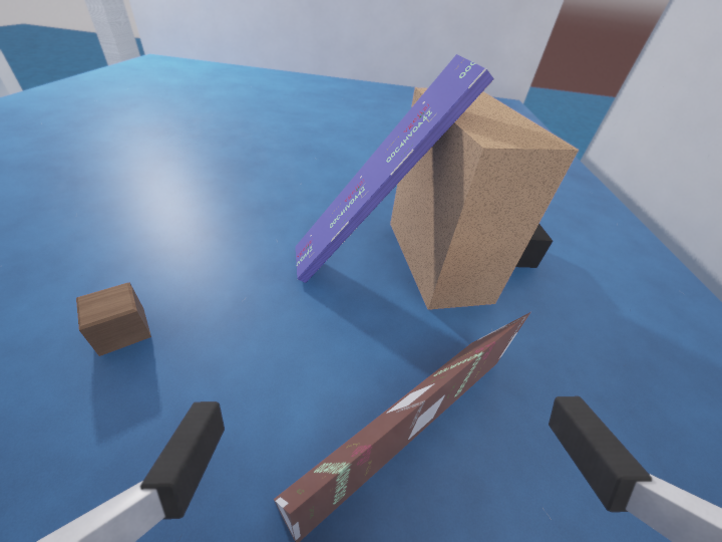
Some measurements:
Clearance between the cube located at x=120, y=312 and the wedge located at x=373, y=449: 127mm
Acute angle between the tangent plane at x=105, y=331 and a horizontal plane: 90°
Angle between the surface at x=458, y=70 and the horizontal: 54°
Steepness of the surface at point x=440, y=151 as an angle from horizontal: 90°
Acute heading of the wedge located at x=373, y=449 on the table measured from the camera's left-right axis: 39°
